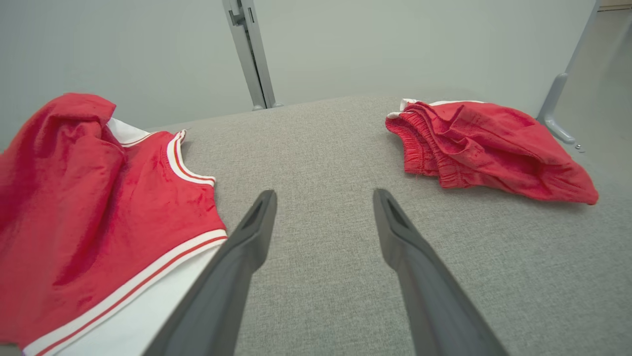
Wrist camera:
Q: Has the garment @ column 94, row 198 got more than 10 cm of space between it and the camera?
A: Yes.
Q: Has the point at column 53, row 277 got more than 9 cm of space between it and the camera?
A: Yes.
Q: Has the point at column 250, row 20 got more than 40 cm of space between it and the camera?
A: Yes.
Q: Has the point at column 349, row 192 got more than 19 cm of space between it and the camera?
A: Yes.
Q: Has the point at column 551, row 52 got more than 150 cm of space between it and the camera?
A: No.
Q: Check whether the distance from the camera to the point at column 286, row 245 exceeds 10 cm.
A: Yes.
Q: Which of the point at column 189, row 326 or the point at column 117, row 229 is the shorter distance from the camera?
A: The closer one is the point at column 189, row 326.
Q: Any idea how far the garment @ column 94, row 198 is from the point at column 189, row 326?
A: I get 26.0 cm.
